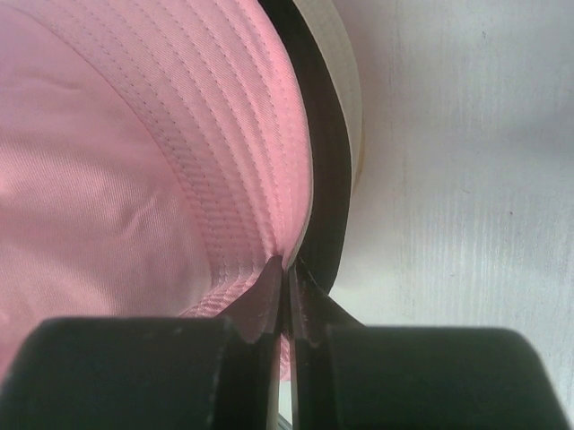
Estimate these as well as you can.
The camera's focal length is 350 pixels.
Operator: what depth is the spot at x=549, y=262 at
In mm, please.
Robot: 165
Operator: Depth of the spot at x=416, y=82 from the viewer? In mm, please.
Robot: 186
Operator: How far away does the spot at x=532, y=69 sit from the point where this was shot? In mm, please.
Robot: 146
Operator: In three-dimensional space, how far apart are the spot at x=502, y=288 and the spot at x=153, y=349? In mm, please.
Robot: 203
